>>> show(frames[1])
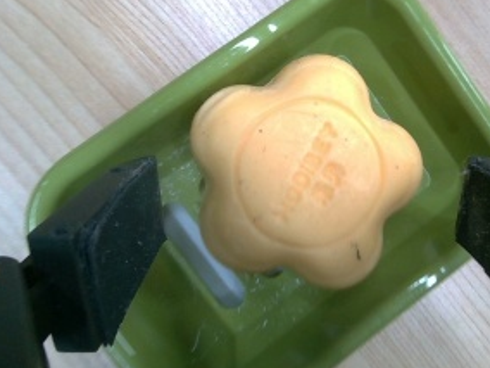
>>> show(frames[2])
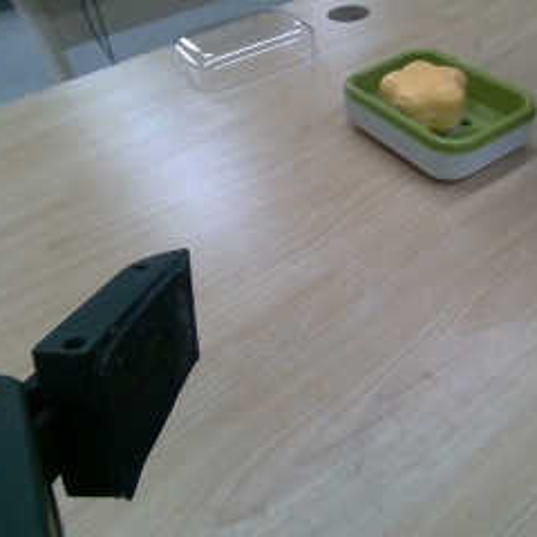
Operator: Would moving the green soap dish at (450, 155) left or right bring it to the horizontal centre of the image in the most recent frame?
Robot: Left
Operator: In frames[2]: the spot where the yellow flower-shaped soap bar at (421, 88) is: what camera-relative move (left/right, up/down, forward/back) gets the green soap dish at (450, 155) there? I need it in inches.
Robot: 0.6 in to the left, 2.1 in up, 1.0 in forward
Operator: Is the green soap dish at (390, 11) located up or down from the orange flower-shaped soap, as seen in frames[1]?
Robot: Up
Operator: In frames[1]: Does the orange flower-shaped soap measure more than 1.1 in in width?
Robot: Yes
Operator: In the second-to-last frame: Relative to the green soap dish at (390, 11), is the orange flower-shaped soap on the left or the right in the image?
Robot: Left
